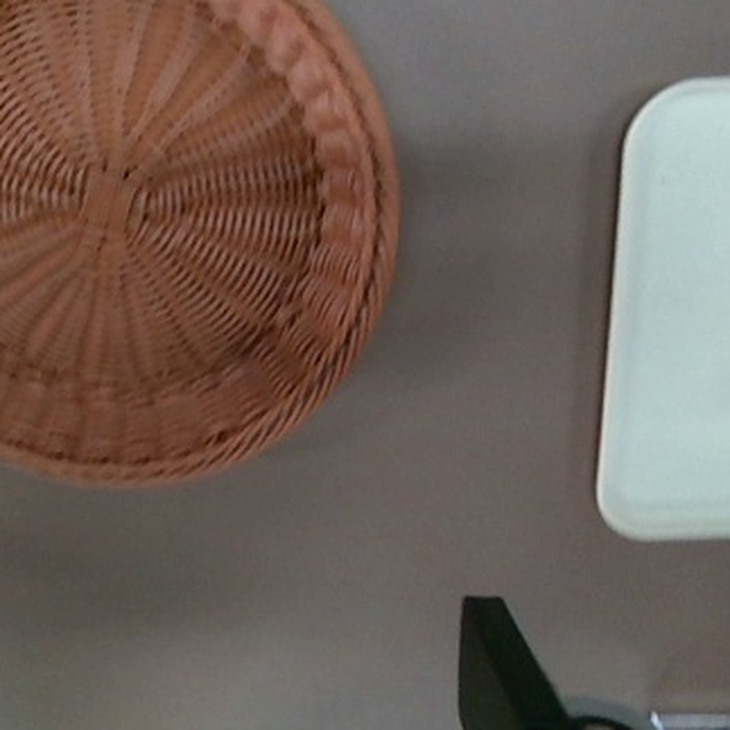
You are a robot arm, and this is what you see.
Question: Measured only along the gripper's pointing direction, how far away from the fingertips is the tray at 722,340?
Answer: 32.8 cm

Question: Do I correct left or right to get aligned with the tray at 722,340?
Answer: right

